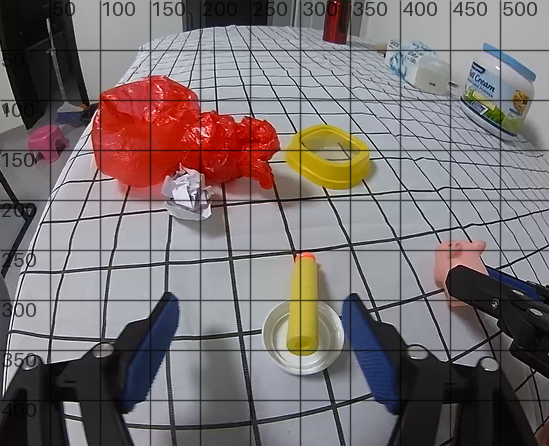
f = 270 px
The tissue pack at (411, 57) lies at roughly 43 centimeters from the camera.
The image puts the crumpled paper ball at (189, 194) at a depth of 17 centimeters.
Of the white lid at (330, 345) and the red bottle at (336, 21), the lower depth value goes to the white lid.
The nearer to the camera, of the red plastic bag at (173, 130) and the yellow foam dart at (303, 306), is the yellow foam dart.
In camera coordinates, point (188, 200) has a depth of 17 centimeters.
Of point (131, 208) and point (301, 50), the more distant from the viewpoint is point (301, 50).
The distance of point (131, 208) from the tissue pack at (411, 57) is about 56 centimeters.
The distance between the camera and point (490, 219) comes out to 21 centimeters.
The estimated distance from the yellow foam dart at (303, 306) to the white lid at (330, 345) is 3 centimeters.
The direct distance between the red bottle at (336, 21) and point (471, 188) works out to 66 centimeters.
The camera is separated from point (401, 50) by 46 centimeters.
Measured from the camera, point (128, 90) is 18 centimeters away.
